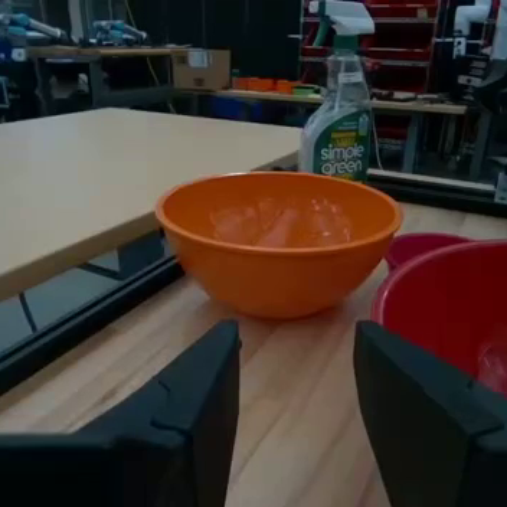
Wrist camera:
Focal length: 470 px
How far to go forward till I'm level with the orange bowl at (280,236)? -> Close to 39.0 centimetres.
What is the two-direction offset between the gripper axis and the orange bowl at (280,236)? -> It's 0.4 centimetres right and 9.0 centimetres down in the gripper's frame.
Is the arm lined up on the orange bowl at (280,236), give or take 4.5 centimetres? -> No.
